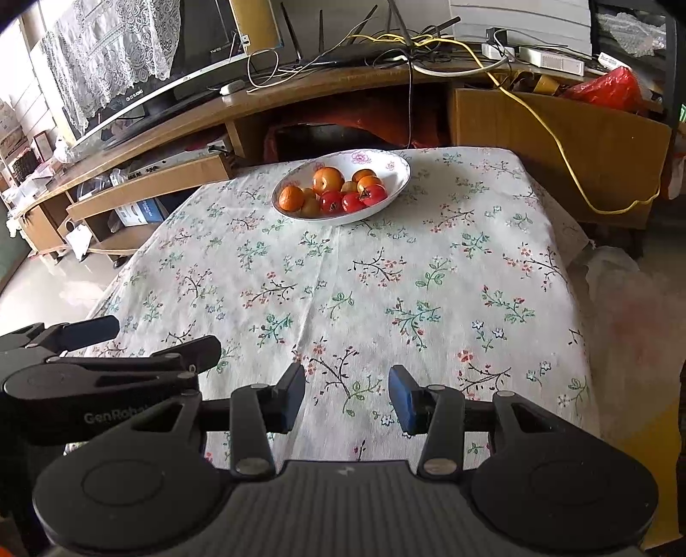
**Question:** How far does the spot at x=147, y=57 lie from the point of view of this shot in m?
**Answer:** About 0.543 metres.

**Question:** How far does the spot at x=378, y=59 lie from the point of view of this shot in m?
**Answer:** About 0.472 metres.

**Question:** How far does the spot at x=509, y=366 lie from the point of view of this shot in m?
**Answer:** About 0.213 metres.

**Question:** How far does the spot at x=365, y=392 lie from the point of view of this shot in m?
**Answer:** About 0.234 metres.

